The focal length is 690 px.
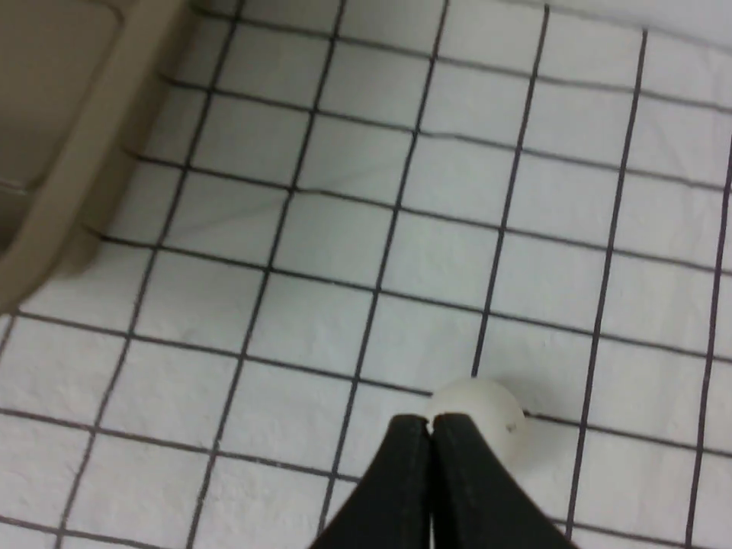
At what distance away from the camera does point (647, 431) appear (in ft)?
0.781

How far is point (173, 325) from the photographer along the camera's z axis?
24.3 cm

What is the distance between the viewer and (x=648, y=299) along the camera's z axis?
0.782 feet

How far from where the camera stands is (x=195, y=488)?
0.794ft

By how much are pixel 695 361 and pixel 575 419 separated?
0.155 feet

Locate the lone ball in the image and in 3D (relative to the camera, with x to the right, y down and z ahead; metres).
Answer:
(494, 411), at (0.045, 0.048, 0.239)

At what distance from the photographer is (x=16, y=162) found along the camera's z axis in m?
0.246

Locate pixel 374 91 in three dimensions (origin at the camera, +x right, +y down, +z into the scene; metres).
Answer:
(0.003, -0.064, 0.242)

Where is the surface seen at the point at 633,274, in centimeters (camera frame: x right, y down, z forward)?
(9.4, 0.0, 23.9)

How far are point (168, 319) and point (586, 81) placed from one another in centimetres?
16.7

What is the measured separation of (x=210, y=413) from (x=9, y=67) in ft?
0.450

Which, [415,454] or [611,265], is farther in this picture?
[611,265]

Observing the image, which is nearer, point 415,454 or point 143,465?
point 415,454

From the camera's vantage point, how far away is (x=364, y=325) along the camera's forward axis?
0.241 metres

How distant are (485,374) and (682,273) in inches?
3.07

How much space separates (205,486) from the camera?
24.2cm

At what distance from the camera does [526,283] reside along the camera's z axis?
240 millimetres
